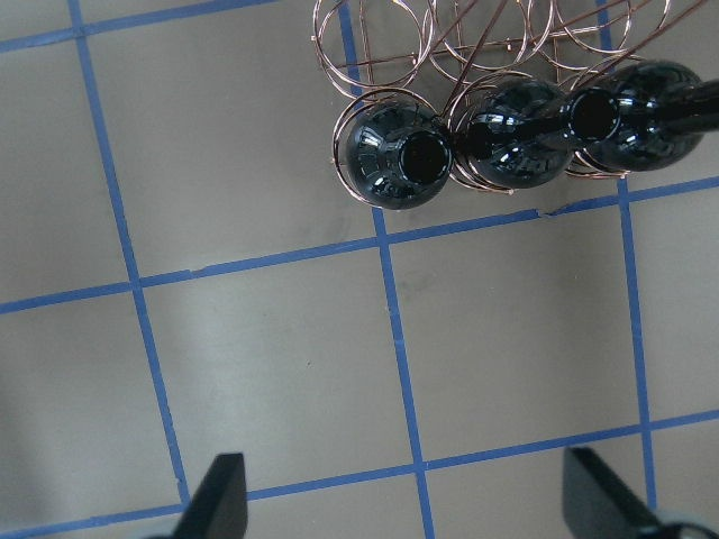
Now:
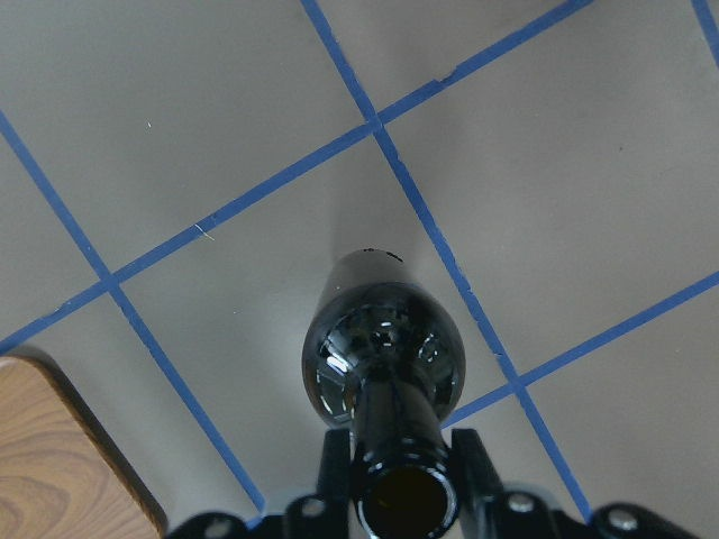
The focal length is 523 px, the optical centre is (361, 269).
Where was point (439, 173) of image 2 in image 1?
[174, 335]
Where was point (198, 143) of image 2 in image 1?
[0, 251]
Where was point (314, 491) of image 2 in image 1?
on the gripper
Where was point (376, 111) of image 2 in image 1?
[140, 276]
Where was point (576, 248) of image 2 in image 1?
[259, 422]
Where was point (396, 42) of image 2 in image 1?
[168, 234]
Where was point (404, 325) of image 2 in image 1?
out of view
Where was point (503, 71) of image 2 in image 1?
[240, 281]
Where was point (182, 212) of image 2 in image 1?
out of view
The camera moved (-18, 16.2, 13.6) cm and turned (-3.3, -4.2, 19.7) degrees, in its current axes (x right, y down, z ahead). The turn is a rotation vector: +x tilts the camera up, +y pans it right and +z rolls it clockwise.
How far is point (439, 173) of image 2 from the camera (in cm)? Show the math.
Same point in image 1: (174, 335)
Lens distortion: small
With the camera's turn undone = (174, 335) rotated by (3.3, 4.2, -19.7) degrees = (244, 355)
Parallax in x = 244 − 439 = -195 px
Pixels from centre = 244 − 361 = -117 px
Depth = (focal length × move right − pixels from centre × move ahead) / parallax = (523 × (-18) − (-117) × 13.6) / (-195) = (-9414 − (-1591.2)) / (-195) = -7822.8 / (-195) = 40.1 cm
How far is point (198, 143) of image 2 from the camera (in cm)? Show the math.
Same point in image 1: (0, 251)
Lens distortion: small
With the camera's turn undone = (0, 251) rotated by (3.3, 4.2, -19.7) degrees = (63, 334)
Parallax in y = 334 − 143 = 191 px
Pixels from centre = 334 − 269 = 65 px
Depth = (focal length × move down − pixels from centre × move ahead) / parallax = (523 × 16.2 − 65 × 13.6) / 191 = (8472.6 − 884) / 191 = 7588.6 / 191 = 39.7 cm
